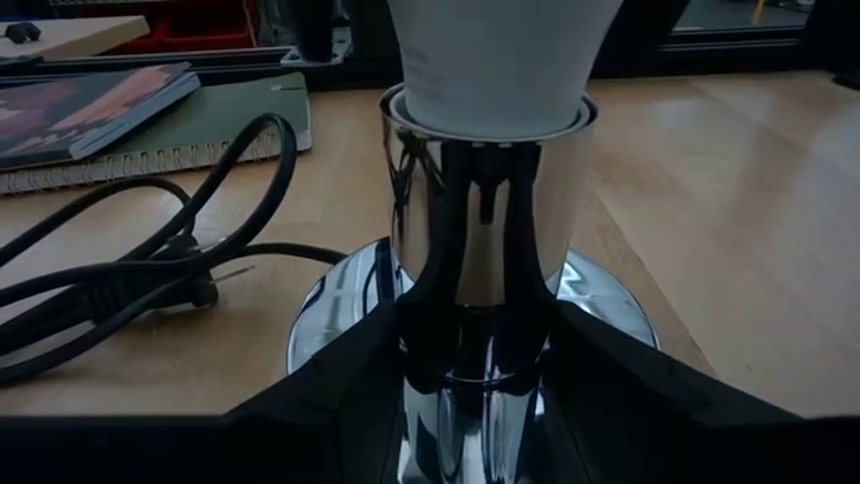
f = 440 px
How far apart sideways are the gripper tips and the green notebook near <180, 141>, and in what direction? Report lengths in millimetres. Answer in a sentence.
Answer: Relative to the jaws, the side-to-side position of the green notebook near <180, 141> is 188 mm left.
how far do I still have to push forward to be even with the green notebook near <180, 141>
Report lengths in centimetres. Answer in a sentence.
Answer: Depth-wise, along the approach, the green notebook near <180, 141> lies in front of the fingers by 21.1 cm.
